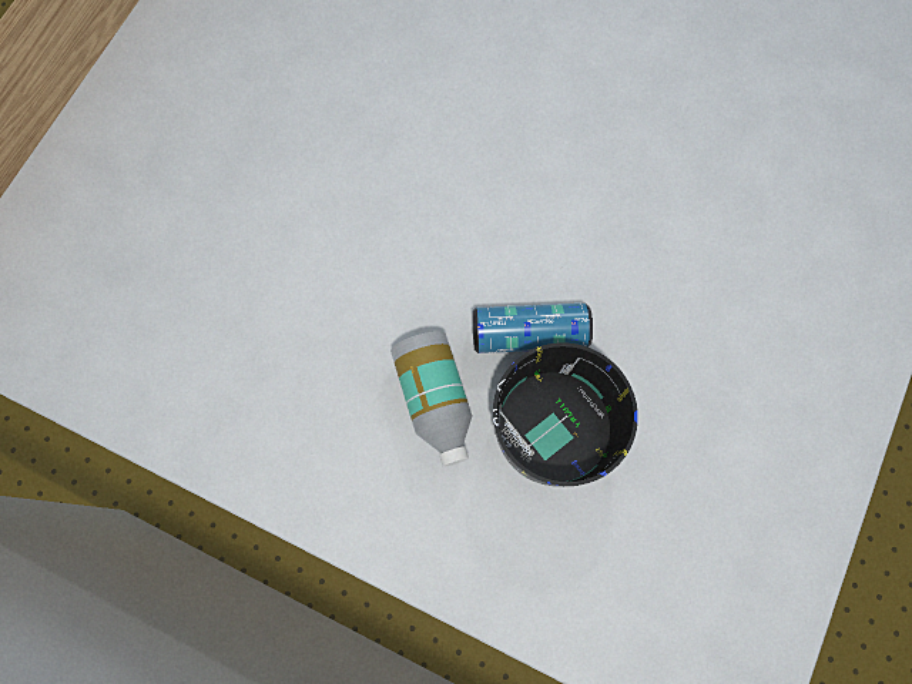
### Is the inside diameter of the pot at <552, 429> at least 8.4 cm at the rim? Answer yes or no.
yes

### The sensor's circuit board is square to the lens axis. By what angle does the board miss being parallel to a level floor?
15 degrees

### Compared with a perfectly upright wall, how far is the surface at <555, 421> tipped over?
90 degrees

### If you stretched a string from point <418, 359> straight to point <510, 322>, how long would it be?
11.3 cm

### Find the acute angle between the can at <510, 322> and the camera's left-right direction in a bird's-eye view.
2 degrees

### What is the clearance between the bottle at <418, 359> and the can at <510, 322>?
2.6 cm

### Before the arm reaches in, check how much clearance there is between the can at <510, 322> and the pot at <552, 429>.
1.5 cm

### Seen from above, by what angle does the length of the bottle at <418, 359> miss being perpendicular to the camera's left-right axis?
17 degrees

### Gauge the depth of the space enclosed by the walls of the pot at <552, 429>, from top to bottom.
9.0 cm

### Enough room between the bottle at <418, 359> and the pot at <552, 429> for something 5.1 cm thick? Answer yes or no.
no

